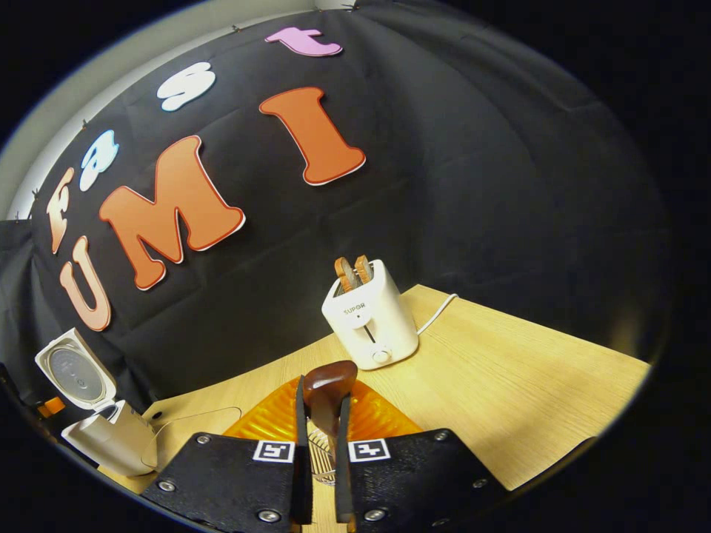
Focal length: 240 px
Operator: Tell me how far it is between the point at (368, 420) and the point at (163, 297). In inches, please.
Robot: 24.5 in
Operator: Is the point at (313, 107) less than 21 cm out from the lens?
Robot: No
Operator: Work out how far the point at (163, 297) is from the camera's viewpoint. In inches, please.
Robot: 18.0 in
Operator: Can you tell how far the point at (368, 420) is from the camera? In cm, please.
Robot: 8.2 cm
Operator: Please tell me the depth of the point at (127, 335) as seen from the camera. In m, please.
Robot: 0.436 m
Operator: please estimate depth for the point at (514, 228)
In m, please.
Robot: 0.507 m
